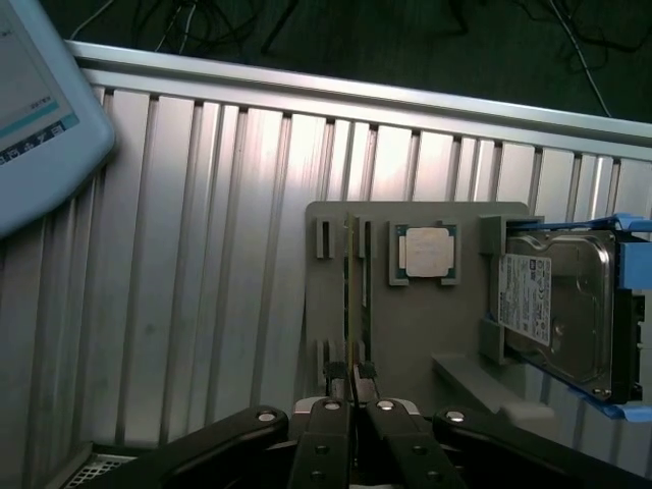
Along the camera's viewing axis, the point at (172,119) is 14.1 inches out.
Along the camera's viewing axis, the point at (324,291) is 14.2 inches out.
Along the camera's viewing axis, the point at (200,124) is 14.2 inches out.
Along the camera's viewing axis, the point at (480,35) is 47.3 inches out.
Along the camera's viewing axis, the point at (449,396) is 14.6 inches out.
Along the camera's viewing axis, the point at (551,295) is 10.7 inches out.
